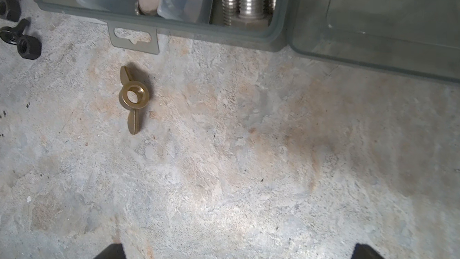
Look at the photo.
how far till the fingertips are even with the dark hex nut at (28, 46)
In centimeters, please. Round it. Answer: 20
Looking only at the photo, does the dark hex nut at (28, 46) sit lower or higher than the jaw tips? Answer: higher
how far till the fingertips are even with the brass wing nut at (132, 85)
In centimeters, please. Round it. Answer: 13
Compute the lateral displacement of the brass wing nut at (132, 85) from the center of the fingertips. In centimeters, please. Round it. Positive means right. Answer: -9
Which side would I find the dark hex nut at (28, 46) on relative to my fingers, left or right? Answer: left
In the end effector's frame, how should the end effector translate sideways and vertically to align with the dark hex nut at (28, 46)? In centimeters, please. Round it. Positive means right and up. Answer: (-22, 4)
